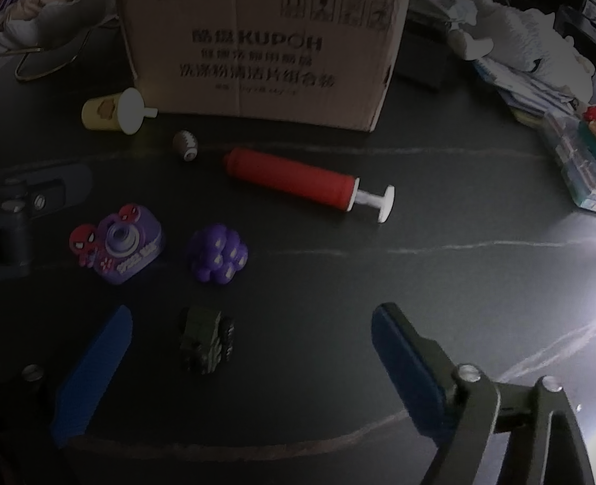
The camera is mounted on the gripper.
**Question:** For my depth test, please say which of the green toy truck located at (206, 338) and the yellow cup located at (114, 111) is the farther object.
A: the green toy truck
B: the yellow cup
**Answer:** B

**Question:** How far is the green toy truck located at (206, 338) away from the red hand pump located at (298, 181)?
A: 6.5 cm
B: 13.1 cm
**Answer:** B

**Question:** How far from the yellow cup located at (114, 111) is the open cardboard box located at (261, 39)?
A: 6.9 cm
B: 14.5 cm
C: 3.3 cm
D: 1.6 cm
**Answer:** B

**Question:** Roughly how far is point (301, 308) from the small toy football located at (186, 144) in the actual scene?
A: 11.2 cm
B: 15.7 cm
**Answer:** B

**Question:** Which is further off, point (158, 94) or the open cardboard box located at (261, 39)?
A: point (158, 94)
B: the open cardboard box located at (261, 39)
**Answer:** A

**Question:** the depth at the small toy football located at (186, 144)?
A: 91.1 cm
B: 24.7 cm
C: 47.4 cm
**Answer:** B

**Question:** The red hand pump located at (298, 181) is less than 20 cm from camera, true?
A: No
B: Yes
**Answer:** A

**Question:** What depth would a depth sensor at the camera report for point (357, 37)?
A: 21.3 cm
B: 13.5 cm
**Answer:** A

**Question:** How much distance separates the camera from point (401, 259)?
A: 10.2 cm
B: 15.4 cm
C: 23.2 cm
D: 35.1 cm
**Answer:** C

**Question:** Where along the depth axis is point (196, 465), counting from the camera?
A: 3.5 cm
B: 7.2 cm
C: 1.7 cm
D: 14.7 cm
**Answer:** D

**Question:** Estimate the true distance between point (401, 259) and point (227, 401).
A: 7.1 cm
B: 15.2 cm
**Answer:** B

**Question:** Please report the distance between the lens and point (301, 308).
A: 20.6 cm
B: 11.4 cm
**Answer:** A

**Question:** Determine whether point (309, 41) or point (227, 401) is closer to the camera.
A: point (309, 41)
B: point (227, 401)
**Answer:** B

